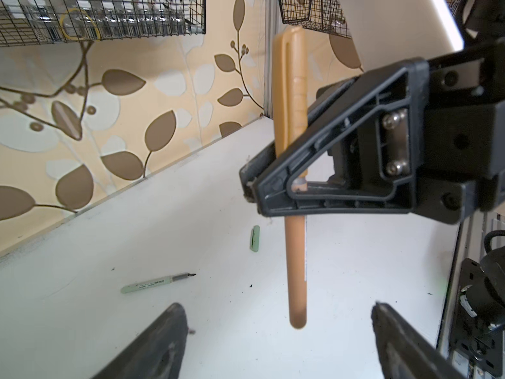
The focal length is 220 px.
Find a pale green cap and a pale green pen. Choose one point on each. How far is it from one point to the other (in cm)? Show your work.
Pale green cap: pixel (255, 238), depth ≈ 46.2 cm
Pale green pen: pixel (157, 282), depth ≈ 38.9 cm
Offset across the image ≈ 17.9 cm
Depth offset = 46.2 - 38.9 = 7.3 cm
Total distance = √(offset across the image² + depth offset²) = √(17.9² + 7.3²) = 19.3 cm
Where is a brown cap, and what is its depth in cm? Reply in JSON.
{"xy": [289, 83], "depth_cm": 8.7}
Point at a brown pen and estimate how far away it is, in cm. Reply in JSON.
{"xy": [295, 267], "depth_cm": 10.9}
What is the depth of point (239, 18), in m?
0.613
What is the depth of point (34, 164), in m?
0.410
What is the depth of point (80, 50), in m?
0.390
